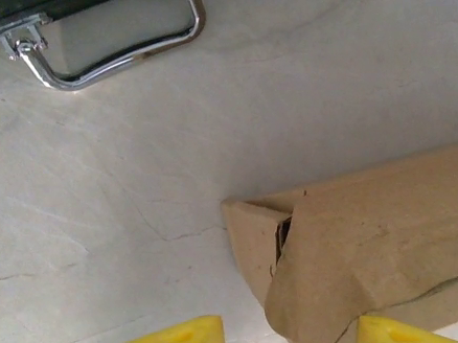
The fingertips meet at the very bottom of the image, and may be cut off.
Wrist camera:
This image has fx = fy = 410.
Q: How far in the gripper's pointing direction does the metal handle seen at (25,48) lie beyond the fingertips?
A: About 6.1 in along the axis.
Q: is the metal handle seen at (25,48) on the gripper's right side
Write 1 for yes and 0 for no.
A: 0
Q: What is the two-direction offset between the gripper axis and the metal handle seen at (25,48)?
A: It's 5.4 in to the left and 1.7 in up.
